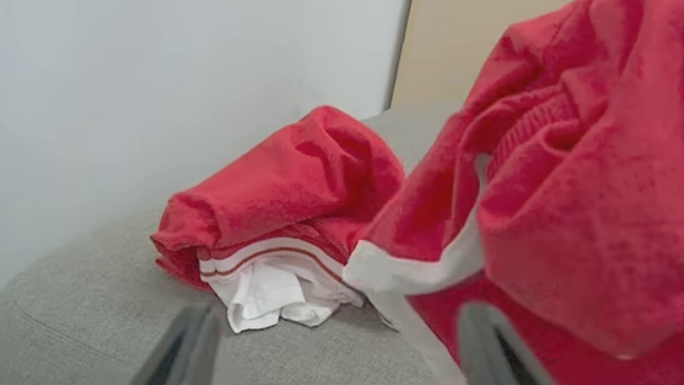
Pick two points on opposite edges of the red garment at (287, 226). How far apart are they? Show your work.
Actual span: about 9.5 cm
Edge pixels: (243, 155), (312, 267)
Apparent span = sqrt((312 - 243)^2 + (267 - 155)^2) = 132 px
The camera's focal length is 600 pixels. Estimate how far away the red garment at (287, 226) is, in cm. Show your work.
Distance from the camera = focal length * actual span / apparent span = 600 * 9.5 / 132 = 43.2 cm
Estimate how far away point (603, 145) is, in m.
0.166
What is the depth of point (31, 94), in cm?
65.3
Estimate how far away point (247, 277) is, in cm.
41.9
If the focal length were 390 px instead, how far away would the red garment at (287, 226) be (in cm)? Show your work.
Distance from the camera = focal length * actual span / apparent span = 390 * 9.5 / 132 = 28.1 cm
